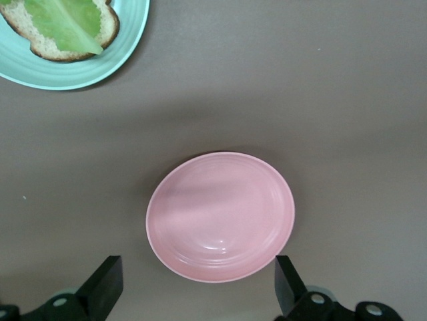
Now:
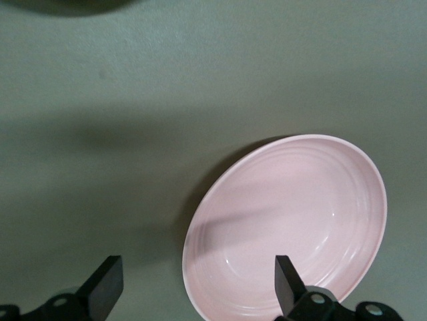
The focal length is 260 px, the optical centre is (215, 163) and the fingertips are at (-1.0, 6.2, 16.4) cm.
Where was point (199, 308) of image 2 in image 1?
[160, 257]
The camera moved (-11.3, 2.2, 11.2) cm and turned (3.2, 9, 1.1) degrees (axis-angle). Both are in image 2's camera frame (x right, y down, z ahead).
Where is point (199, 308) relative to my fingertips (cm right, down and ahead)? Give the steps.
Match in image 1: (160, 257)
Lens distortion: small
Without the rotation = (160, 257) rotated by (-3.2, -9, -1.1) degrees = (116, 280)
Shift in x = 116 - 199 = -83 px
Pixels from centre = 116 - 215 = -99 px
Depth = (focal length * move right - pixels from centre * move ahead) / shift = (260 * (-11.3) - (-99) * 11.2) / (-83) = (-2938 - (-1108.8)) / (-83) = -1829.2 / (-83) = 22.0 cm
Right of the camera = (x - centre x) * depth / focal length = (199 - 215) * 22.0 / 260 = -1.4 cm
Down from the camera = (y - centre y) * depth / focal length = (308 - 163) * 22.0 / 260 = 12.3 cm
Offset = (right, down, depth) - fingertips = (-1.4, 12.3, 22.0) - (-1.0, 6.2, 16.4) = (-0.4, 6.1, 5.6) cm
If I closed now, would that point be between the fingertips? no
